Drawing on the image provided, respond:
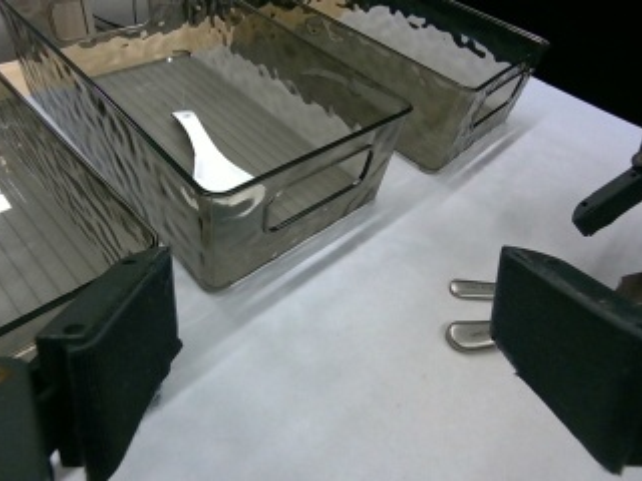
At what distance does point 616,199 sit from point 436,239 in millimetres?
105

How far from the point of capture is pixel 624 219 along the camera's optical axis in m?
0.364

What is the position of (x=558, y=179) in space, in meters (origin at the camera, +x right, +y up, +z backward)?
(0.206, 0.053, -0.386)

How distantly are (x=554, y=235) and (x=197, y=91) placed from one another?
12.30 inches

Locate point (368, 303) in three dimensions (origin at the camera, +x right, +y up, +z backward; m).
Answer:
(0.027, -0.037, -0.258)

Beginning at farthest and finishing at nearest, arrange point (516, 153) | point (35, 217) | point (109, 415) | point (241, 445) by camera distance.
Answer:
point (516, 153), point (35, 217), point (241, 445), point (109, 415)

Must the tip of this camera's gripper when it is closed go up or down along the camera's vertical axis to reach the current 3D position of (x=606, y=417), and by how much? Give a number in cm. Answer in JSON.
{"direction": "down", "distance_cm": 2.1}

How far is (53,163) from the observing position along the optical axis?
22.0 cm

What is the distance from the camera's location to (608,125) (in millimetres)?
473

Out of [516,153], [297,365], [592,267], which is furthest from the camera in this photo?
[516,153]

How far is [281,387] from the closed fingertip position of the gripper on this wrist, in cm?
12.1

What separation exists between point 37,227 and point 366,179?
7.95 inches

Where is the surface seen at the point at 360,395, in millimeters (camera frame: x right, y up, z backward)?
(19, -78, -219)

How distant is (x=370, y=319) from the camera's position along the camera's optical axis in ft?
0.823

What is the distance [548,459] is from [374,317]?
10.8 cm

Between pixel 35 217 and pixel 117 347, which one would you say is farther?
pixel 35 217

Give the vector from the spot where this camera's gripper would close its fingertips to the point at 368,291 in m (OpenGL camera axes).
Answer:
(0.024, -0.023, -0.150)

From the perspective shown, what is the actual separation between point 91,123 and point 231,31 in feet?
0.525

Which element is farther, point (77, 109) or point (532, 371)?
point (77, 109)

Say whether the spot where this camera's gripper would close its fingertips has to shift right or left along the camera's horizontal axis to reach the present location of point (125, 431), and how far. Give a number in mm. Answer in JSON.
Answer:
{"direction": "left", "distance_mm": 37}

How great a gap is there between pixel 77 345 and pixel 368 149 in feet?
0.715

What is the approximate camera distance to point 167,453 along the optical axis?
18.4 centimetres

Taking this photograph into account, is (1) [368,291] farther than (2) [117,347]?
Yes

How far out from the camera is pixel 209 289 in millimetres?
240

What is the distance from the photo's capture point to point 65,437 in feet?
0.211

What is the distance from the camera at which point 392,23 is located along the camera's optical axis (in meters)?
0.475

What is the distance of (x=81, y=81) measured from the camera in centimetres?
23.6
